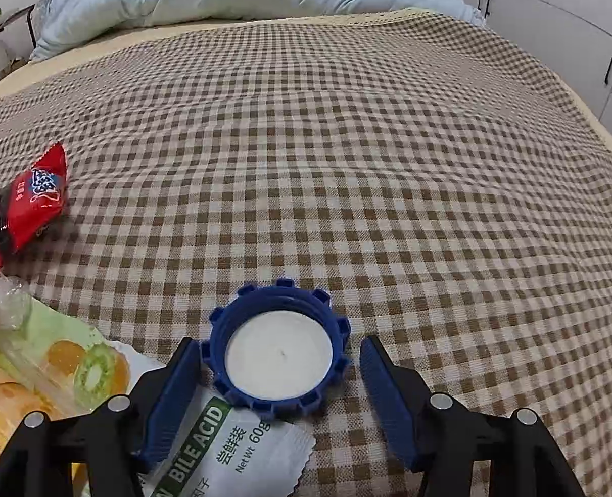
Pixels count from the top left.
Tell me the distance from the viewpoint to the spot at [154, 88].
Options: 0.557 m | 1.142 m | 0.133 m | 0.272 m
0.272 m
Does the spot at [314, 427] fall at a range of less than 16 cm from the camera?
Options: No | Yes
Yes
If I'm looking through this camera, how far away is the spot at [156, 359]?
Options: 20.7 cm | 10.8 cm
10.8 cm
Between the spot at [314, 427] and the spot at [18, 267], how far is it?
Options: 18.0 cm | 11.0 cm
18.0 cm
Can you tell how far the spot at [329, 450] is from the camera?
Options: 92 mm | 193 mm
92 mm
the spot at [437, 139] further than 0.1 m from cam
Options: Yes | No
Yes
